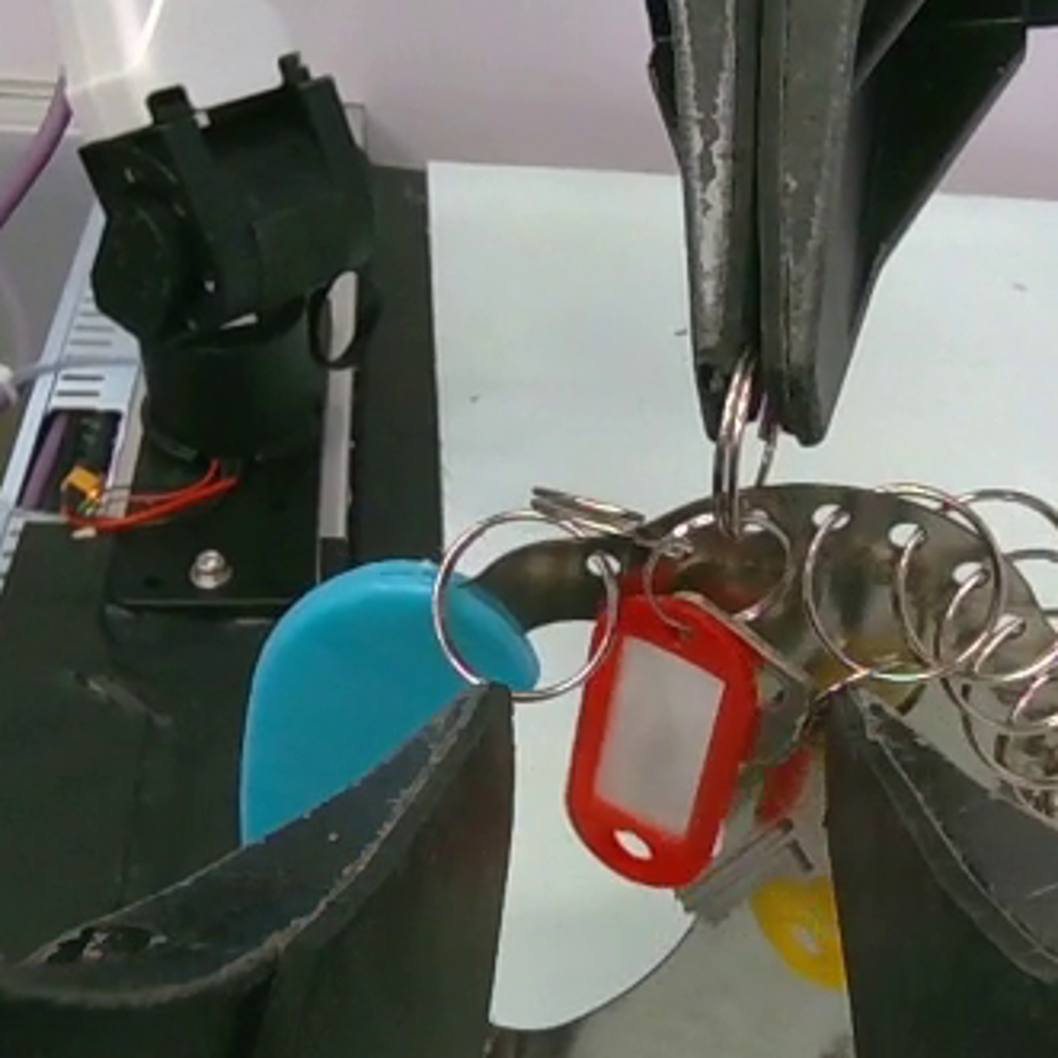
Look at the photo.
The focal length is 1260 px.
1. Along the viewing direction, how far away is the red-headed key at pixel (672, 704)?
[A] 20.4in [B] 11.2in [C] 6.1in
C
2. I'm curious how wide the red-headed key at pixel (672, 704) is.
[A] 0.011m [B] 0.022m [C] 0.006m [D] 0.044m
B
